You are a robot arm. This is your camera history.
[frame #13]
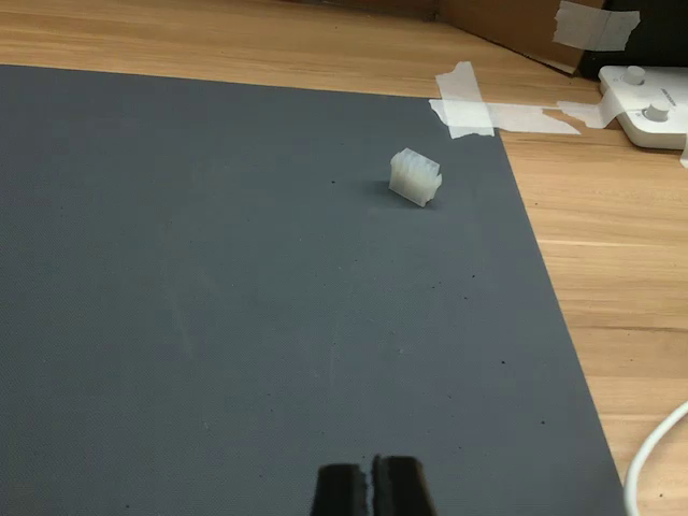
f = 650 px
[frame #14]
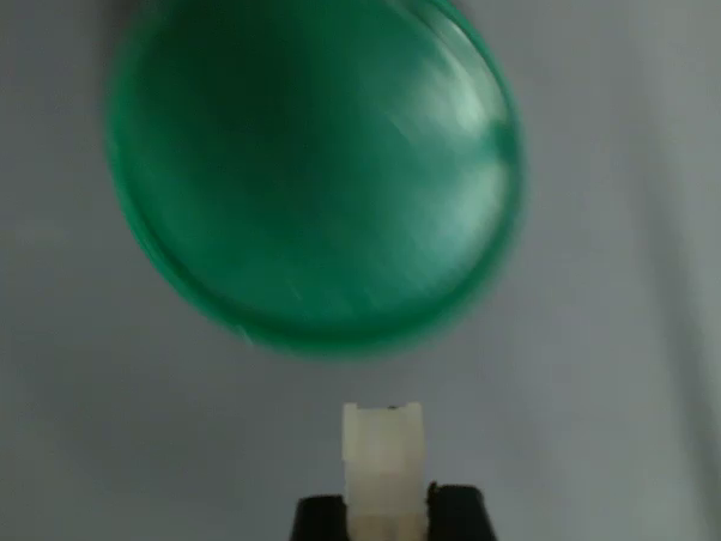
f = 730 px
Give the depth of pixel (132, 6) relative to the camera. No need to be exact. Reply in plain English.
It's roughly 157 mm from the lens.
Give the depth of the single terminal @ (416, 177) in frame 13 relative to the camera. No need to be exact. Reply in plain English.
It's roughly 364 mm from the lens.
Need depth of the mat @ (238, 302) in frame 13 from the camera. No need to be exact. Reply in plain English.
About 311 mm.
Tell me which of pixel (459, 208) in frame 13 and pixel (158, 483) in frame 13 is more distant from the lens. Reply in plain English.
It's pixel (459, 208) in frame 13.
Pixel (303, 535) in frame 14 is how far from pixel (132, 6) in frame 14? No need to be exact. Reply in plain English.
The distance is about 117 mm.
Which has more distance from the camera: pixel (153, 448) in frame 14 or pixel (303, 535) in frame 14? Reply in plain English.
Pixel (153, 448) in frame 14 sits farther back.
